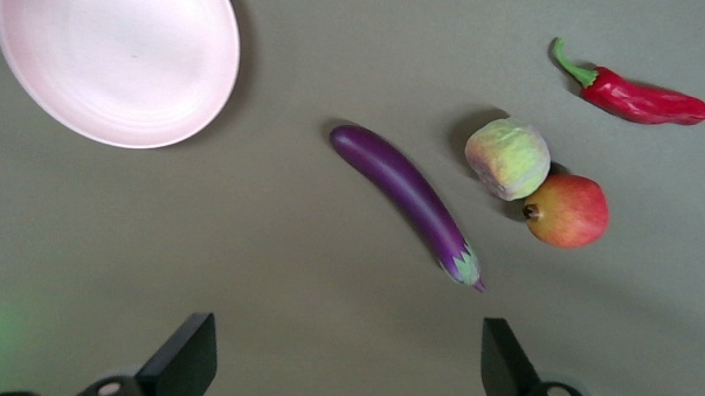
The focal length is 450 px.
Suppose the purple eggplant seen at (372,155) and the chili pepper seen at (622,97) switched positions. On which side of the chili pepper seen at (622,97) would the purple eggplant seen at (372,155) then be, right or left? right
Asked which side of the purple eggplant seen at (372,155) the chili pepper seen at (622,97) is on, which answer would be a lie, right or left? left
